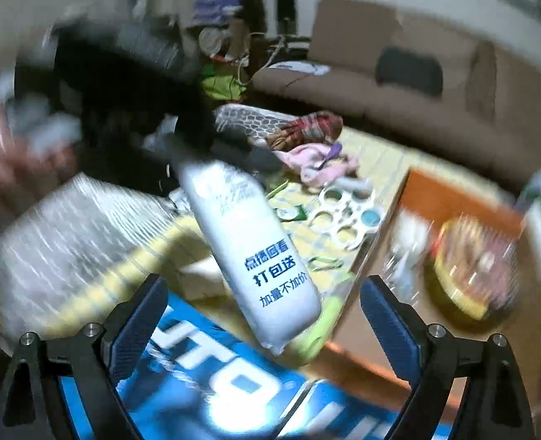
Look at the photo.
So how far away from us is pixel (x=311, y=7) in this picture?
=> 53.3 inches or so.
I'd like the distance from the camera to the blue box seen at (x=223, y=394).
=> It's 6.3 inches away.
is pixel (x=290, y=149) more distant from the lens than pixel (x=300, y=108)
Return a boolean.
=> False
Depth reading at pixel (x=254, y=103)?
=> It's 50.7 inches away.
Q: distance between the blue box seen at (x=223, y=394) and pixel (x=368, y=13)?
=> I get 71.0 inches.
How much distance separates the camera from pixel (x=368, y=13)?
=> Around 43.4 inches.
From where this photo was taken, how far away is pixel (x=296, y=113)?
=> Roughly 45.7 inches.
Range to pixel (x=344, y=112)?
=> 40.2 inches, roughly.
